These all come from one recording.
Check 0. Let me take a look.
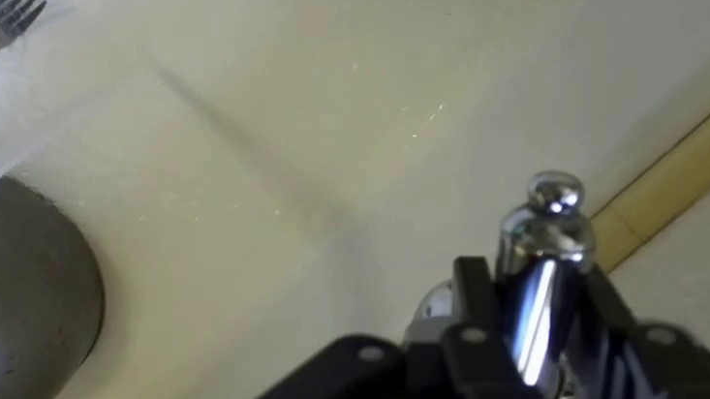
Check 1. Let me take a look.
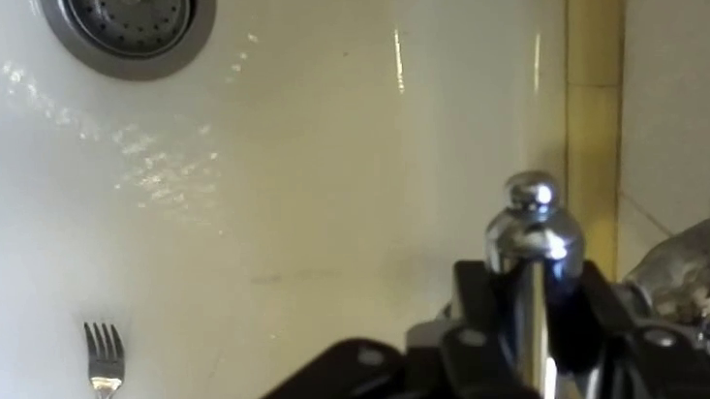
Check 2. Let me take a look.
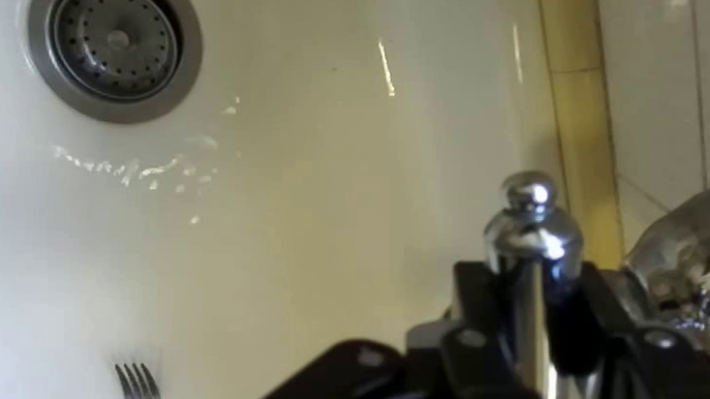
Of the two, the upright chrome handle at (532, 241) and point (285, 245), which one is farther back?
Point (285, 245).

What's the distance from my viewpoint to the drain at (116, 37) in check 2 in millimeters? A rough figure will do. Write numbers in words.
Five hundred twenty-two millimetres.

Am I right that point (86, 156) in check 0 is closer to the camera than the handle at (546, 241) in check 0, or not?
No.

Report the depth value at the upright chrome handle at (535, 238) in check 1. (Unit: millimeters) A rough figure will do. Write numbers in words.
One hundred fifty-four millimetres.

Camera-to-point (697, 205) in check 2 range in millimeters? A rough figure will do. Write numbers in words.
Two hundred twenty-four millimetres.

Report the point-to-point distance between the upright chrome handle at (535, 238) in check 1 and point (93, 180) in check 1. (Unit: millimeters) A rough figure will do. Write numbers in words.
Four hundred sixty-five millimetres.

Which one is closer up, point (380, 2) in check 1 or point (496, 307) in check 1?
Point (496, 307) in check 1.

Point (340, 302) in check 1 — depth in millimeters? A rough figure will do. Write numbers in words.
Five hundred ninety-five millimetres.

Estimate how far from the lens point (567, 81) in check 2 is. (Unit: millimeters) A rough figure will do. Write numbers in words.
Three hundred seventy-eight millimetres.

